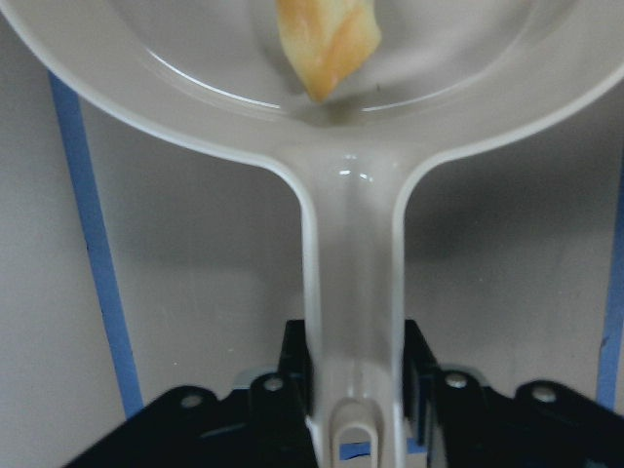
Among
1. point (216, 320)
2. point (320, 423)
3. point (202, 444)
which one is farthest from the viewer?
point (216, 320)

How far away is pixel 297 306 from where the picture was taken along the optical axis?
21.4 cm

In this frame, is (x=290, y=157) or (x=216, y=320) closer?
(x=290, y=157)

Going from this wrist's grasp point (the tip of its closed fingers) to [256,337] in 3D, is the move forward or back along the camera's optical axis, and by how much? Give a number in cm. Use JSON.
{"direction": "forward", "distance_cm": 5.8}

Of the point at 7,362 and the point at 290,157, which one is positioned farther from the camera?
the point at 7,362

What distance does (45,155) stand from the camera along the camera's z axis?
19.1 cm

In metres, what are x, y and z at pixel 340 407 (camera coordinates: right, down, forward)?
(0.007, 0.058, 0.151)

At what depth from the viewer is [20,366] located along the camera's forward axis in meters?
0.217

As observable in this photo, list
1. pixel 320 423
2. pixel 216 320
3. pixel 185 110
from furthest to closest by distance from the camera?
pixel 216 320
pixel 185 110
pixel 320 423

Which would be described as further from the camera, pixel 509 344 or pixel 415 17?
pixel 509 344

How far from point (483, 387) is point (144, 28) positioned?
0.566ft

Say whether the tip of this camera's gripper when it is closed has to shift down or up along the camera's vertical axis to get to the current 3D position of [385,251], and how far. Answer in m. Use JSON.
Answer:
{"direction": "up", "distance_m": 0.033}

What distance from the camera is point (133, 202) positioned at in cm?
19.8

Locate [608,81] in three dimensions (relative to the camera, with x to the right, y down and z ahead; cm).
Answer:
(8.4, -4.4, 13.2)

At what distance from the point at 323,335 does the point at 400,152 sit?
66 millimetres

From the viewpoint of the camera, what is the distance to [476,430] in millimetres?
85

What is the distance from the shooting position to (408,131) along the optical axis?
179 mm

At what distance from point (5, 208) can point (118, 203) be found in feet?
0.160

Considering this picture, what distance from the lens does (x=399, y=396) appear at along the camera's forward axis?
0.143m

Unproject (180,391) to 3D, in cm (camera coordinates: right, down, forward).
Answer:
(-3.2, 3.7, 10.5)

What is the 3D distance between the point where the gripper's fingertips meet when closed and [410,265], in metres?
0.064

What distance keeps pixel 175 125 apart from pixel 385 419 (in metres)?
0.117

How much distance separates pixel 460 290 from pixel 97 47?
0.179 m

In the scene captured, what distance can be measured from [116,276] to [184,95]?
8.8 cm

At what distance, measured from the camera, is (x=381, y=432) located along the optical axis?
0.148 m

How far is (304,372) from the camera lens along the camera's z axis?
0.126 meters

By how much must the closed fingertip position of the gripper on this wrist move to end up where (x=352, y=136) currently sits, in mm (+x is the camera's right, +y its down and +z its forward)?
(1, -76, 16)
